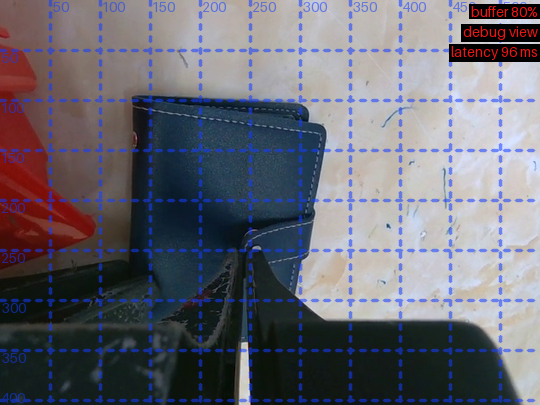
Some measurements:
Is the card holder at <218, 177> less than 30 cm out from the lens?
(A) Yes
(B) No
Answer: A
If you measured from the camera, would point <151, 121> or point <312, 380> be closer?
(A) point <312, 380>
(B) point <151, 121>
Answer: A
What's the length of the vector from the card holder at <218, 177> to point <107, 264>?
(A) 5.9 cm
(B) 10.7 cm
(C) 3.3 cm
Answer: A
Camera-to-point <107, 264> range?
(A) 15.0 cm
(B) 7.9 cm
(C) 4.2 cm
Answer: A
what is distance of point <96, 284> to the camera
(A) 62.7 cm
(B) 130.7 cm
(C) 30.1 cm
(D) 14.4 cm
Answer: D
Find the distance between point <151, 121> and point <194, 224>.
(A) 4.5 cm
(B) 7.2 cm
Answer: A
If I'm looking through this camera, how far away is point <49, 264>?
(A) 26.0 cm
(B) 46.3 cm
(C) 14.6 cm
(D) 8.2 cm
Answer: C
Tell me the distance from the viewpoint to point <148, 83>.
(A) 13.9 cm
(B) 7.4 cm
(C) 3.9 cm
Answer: A
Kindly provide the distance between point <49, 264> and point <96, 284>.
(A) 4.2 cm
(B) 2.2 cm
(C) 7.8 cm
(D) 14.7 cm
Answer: B
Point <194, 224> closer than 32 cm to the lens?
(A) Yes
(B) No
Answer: A
